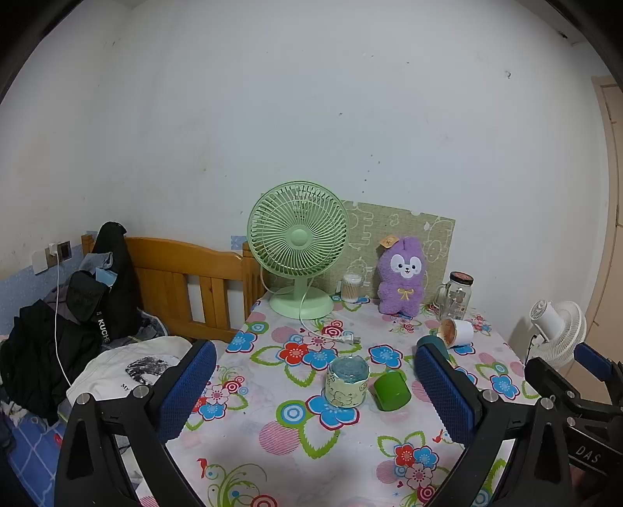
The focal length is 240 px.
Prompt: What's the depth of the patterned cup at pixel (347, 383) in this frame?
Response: In camera coordinates, the patterned cup at pixel (347, 383) has a depth of 31.0 cm.

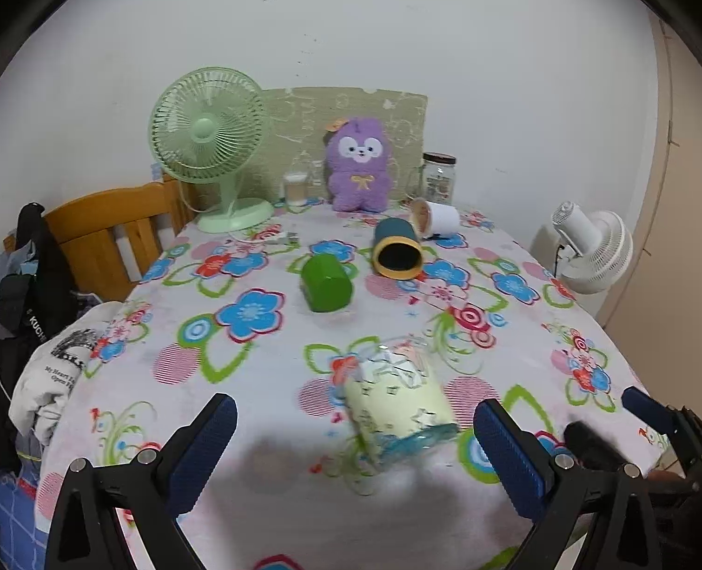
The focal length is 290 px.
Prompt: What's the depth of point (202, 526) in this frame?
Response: In camera coordinates, point (202, 526) has a depth of 12.2 cm.

